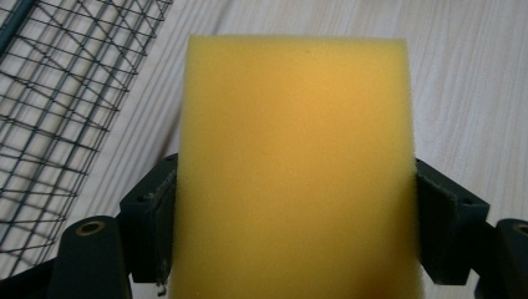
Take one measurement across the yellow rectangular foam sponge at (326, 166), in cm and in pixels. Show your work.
Actual size ≈ 6.9 cm
Edge pixels: (178, 166), (415, 166)
Size in the image = 415 - 178 = 237 px
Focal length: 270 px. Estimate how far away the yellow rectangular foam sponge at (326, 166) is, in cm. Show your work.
Depth = focal length * actual size / size in the image = 270 * 6.9 / 237 = 7.9 cm
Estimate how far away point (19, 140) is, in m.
0.156
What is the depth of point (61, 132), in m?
0.158
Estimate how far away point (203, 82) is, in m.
0.079
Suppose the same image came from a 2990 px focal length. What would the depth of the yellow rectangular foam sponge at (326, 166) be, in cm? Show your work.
Depth = focal length * actual size / size in the image = 2990 * 6.9 / 237 = 87.1 cm
